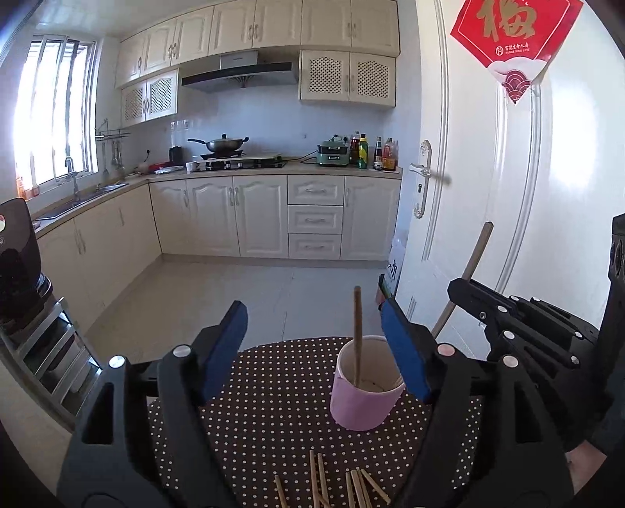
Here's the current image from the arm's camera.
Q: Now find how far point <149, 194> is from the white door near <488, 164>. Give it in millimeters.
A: 2143 millimetres
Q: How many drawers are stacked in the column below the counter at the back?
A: Three drawers
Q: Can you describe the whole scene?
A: A dark table surface with light polka dots is in the foreground, with a pink cup and several wooden sticks on it and black robotic arms on either side. Behind it is a bright kitchen with white cabinets, a stove with a pan on it, a range hood and a sink by a window. A white door with a red and gold decoration stands on the right.
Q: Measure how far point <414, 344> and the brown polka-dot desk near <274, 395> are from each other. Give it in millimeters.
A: 273 millimetres
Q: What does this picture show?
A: Black robot grippers with blue tips reach over a dotted table holding a pink cup and wooden sticks, with a white kitchen behind.
